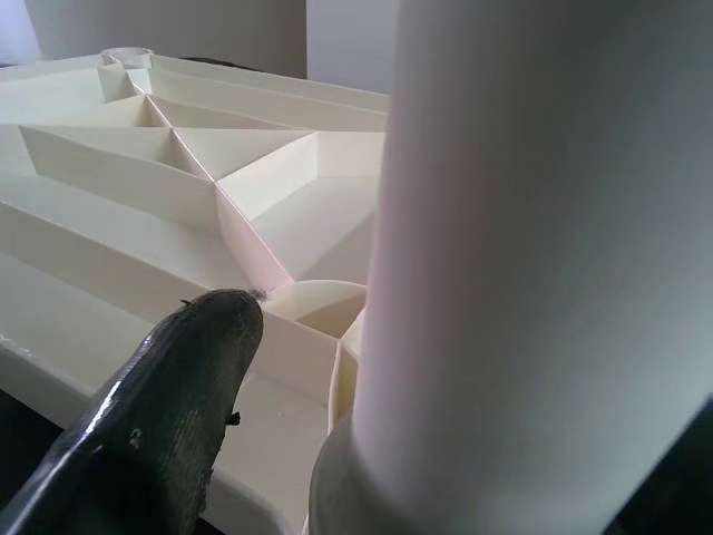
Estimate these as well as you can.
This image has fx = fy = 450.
If you stretched a string from the spot at (210, 343) straight to the spot at (449, 148), how long would it be?
The estimated distance from the spot at (449, 148) to the spot at (210, 343) is 4.8 cm.
Tell me the distance between the spot at (664, 302) and the spot at (519, 297).
The estimated distance from the spot at (519, 297) to the spot at (664, 302) is 1.2 cm.
At what distance from the camera does the spot at (579, 339) appear?
The depth at the spot at (579, 339) is 4.2 cm.
